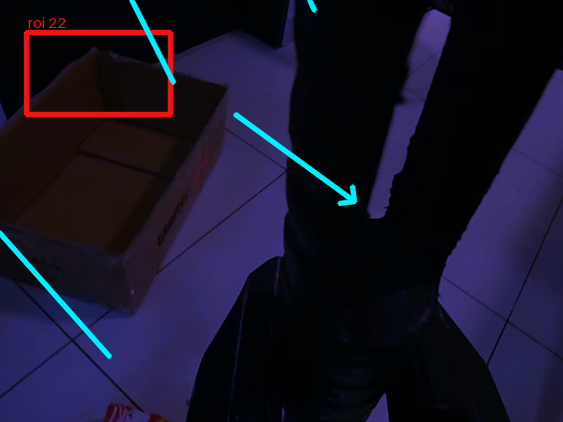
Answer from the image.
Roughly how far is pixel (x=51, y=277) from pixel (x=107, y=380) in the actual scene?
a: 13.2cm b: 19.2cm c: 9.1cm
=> b
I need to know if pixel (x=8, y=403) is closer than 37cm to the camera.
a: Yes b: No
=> b
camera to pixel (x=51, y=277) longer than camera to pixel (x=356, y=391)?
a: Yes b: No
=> a
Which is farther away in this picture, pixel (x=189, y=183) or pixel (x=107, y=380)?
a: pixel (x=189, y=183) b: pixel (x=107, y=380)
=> a
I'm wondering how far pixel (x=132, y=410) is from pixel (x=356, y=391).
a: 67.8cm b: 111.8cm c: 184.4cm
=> a
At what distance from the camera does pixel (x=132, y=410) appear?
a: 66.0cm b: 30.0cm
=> a
